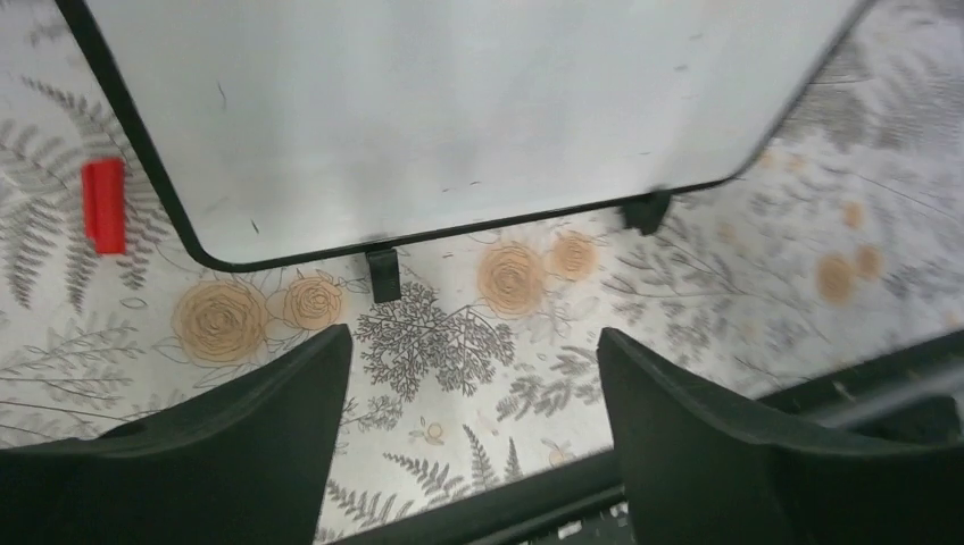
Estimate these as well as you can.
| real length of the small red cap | 41 mm |
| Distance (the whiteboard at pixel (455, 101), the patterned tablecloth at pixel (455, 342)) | 128 mm |
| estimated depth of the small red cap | 205 mm |
